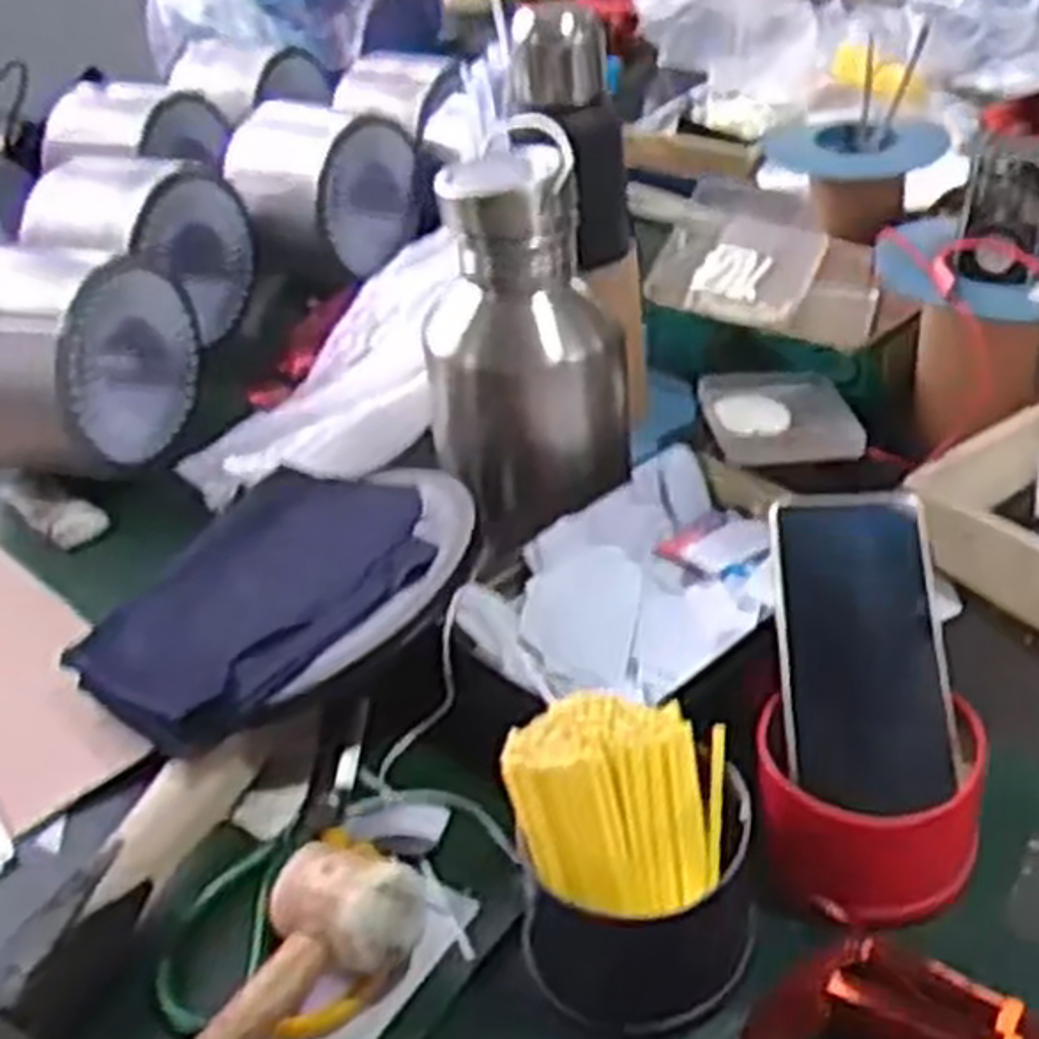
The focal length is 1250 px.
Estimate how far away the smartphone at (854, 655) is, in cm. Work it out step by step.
Edges: (846, 497), (880, 817)
Actual size across the view ≈ 15.3 cm
Apparent size = √((880 − 846)² + (817 − 497)²) = 322 px
Depth = focal length × actual size ÷ apparent size = 1250 × 15.3 ÷ 322 = 59.4 cm
